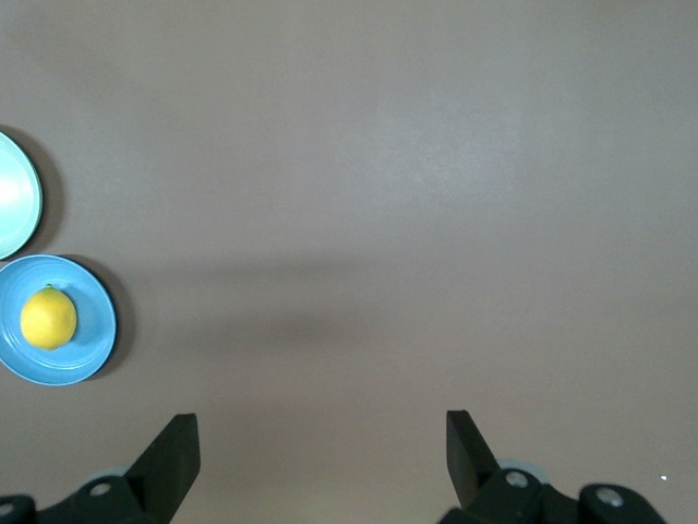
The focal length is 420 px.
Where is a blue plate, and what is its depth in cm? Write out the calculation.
Location: (69, 365)
Opposite edges: (58, 257), (58, 384)
Size in pixels = 384 − 257 = 127 px
Actual size ≈ 19.3 cm
Depth = focal length × actual size ÷ size in pixels = 420 × 19.3 ÷ 127 = 63.8 cm
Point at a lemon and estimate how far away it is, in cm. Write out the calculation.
Location: (49, 317)
Opposite edges: (32, 296), (64, 343)
Size in pixels = √((64 − 32)² + (343 − 296)²) = 57 px
Actual size ≈ 7.7 cm
Depth = focal length × actual size ÷ size in pixels = 420 × 7.7 ÷ 57 = 56.7 cm
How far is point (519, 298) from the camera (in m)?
0.61
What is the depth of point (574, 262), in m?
0.60
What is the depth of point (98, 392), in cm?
65.1
